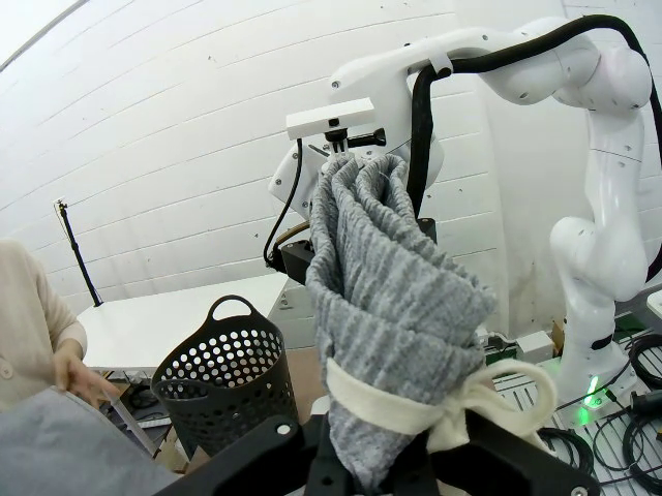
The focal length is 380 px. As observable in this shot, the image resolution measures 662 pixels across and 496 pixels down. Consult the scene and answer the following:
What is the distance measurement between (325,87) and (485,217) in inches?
37.76

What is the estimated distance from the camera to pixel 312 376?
0.799 m

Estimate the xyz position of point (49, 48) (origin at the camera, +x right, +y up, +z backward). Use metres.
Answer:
(-1.657, 1.214, -1.511)

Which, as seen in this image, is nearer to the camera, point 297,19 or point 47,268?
point 297,19

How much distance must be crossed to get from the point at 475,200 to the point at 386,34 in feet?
2.879

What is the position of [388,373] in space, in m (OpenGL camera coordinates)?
(0.013, -0.026, -0.078)

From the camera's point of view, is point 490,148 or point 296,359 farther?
point 490,148

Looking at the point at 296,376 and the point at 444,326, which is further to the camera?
the point at 296,376

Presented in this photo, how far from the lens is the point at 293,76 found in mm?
1598

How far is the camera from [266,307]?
1.195 meters

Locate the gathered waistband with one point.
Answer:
[397, 309]

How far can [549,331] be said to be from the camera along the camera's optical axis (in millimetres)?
1752

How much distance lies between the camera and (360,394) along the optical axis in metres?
0.080

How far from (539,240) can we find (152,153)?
6.529 feet

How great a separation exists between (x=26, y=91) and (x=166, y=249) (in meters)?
1.433

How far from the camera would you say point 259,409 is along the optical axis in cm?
52.9

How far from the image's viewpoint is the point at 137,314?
4.602 feet

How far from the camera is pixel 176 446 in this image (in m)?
1.659

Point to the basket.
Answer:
[222,378]
